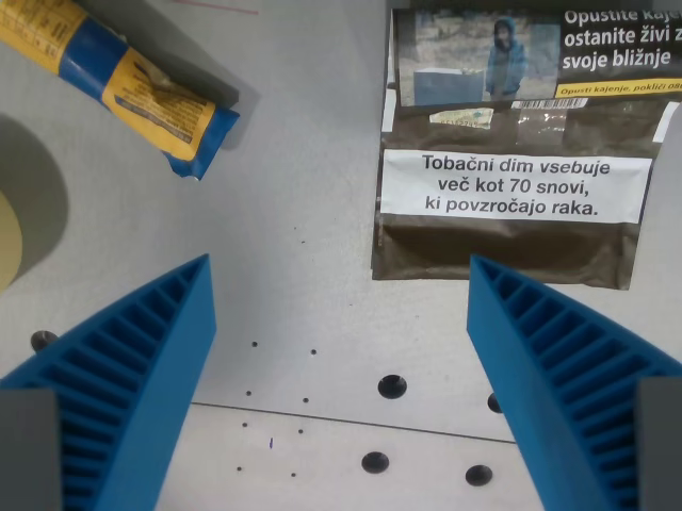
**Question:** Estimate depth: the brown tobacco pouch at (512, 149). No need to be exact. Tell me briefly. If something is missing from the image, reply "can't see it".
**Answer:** Around 33 centimeters.

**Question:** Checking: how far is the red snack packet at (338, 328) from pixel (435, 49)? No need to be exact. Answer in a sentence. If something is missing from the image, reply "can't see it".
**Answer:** can't see it

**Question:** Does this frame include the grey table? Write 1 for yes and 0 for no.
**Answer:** 1

